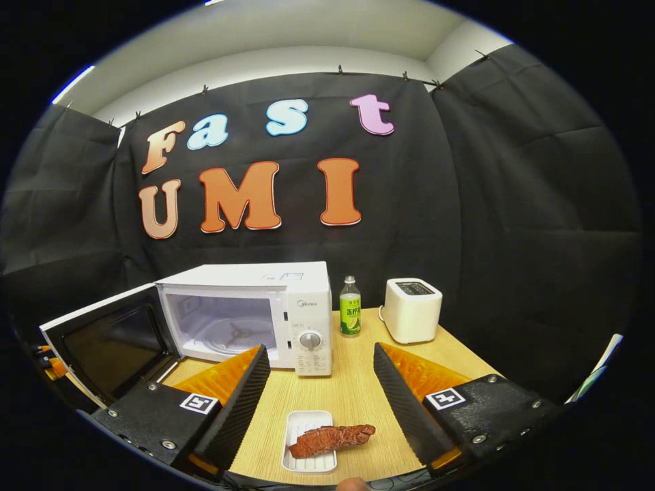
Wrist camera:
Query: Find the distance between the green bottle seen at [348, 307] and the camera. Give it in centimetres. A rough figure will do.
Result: The camera is 59 centimetres from the green bottle seen at [348, 307].
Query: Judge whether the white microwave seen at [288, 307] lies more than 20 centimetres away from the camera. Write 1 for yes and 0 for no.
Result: 1
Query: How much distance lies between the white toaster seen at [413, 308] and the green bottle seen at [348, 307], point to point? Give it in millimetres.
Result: Best guess: 183 millimetres.
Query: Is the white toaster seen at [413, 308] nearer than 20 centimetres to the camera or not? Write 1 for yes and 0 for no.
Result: 0
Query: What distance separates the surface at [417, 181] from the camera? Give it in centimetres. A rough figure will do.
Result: I'd estimate 89 centimetres.
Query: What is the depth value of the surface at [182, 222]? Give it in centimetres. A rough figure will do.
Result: The surface at [182, 222] sits about 87 centimetres away.
